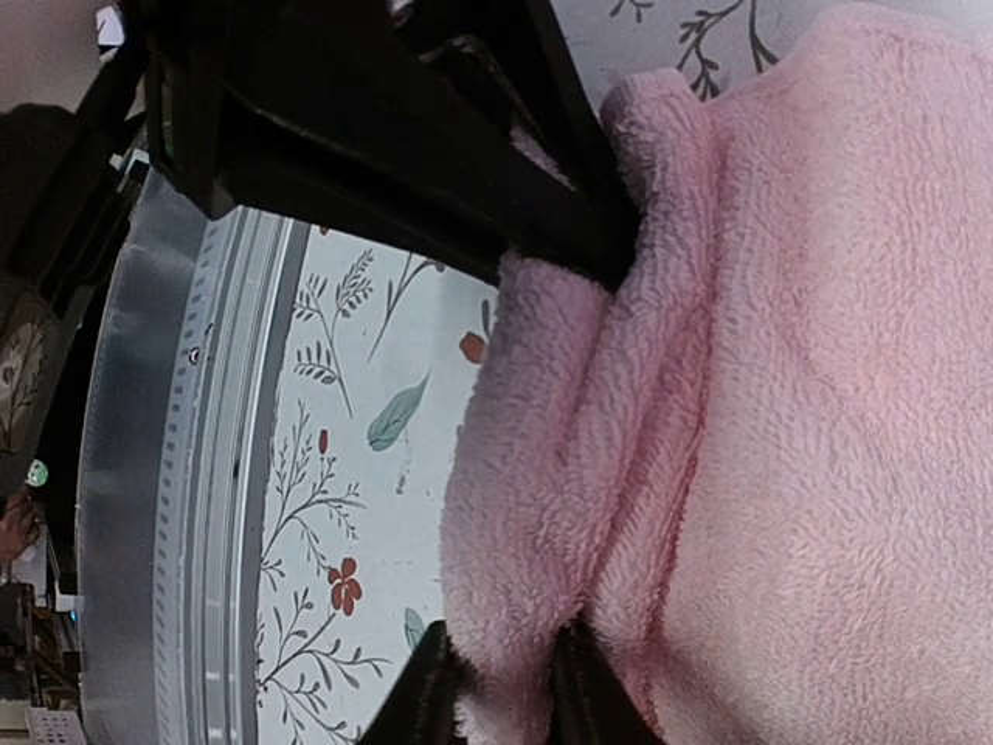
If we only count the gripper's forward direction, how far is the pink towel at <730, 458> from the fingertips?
0.7 cm
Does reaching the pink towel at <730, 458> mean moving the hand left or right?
right
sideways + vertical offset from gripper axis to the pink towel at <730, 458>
right by 3.8 cm, up by 3.8 cm
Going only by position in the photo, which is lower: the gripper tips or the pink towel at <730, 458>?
the gripper tips
